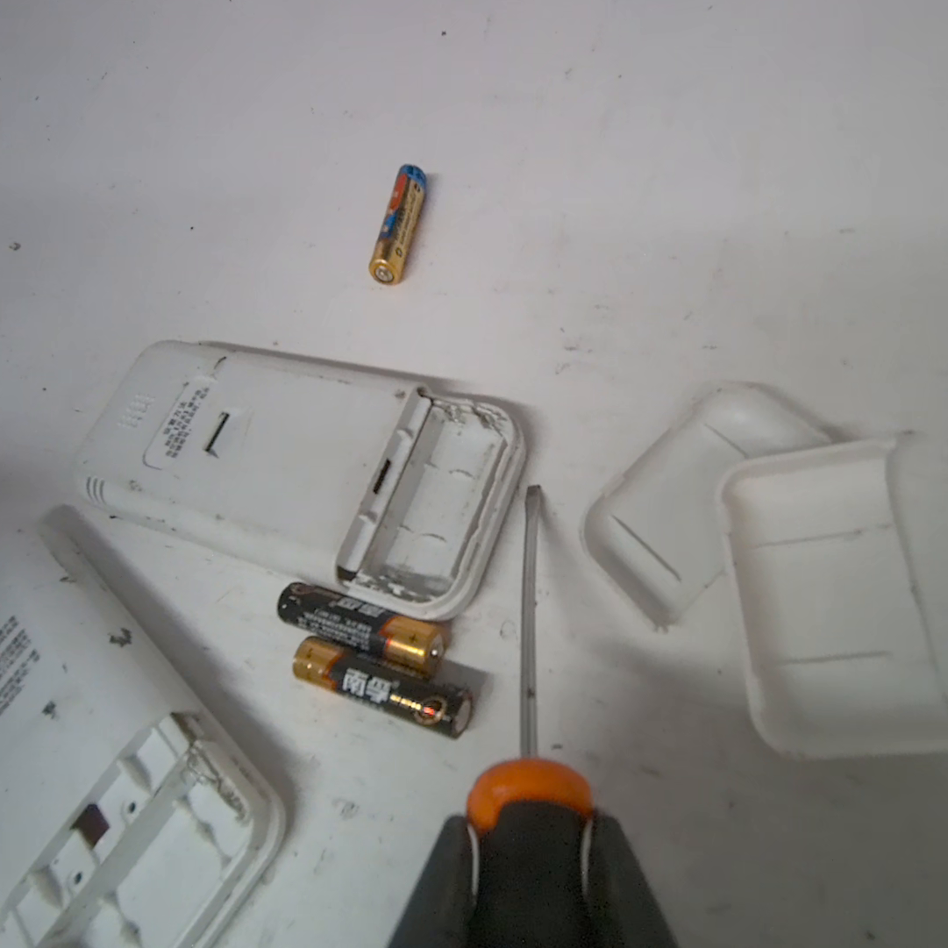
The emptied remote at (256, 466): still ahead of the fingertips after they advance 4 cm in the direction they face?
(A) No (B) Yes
(B)
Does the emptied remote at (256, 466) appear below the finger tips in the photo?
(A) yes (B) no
(B)
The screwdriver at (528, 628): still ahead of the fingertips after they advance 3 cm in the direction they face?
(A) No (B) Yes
(B)
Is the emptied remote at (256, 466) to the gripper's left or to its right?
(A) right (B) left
(B)
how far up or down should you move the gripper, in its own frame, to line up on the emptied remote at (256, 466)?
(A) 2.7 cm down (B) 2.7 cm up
(B)
